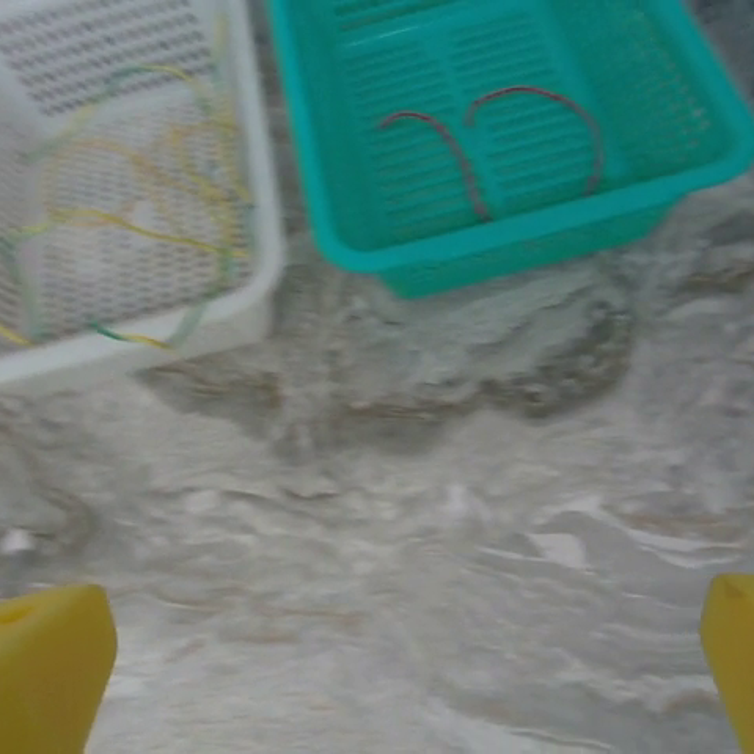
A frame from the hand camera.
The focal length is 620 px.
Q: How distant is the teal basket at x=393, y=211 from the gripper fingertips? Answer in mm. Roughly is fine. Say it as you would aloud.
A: Four hundred twenty-four millimetres.
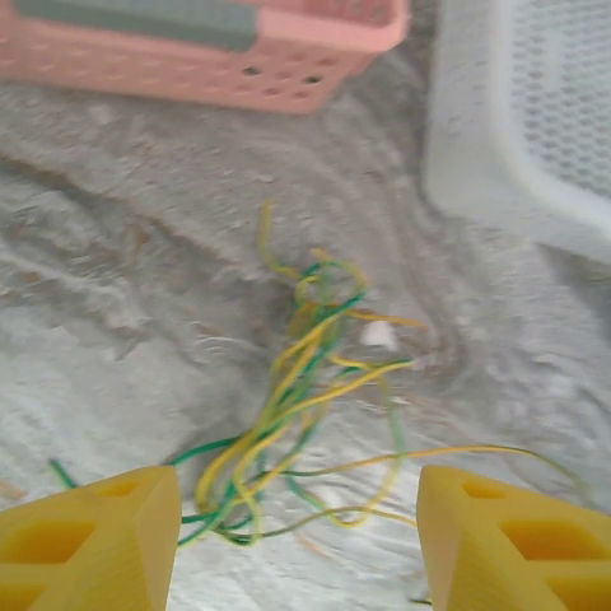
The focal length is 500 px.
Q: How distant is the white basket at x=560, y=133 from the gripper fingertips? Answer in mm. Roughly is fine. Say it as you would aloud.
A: Three hundred forty-one millimetres.
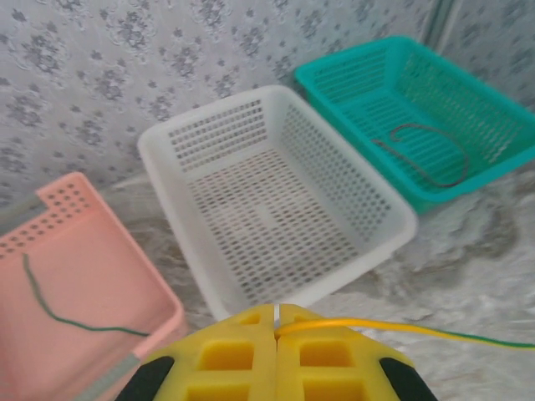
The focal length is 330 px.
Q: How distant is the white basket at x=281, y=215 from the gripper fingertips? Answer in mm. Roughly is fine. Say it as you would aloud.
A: Four hundred twenty-six millimetres.
